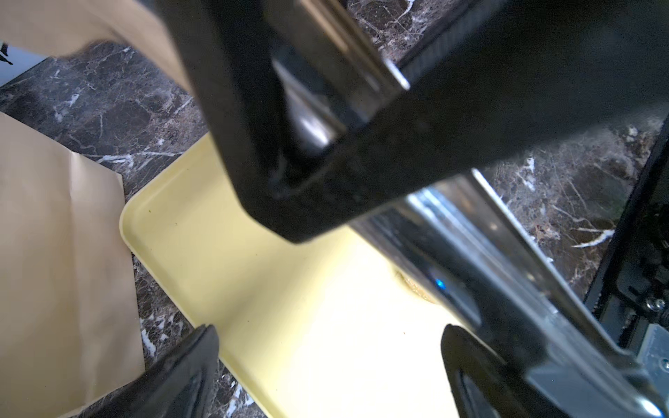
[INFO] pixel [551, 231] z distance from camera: 0.27 meters
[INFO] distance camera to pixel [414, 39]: 0.36 meters
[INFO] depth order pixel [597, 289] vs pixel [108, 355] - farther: pixel [597, 289]
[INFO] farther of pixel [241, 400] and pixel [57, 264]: pixel [241, 400]
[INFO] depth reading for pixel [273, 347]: 0.22 meters
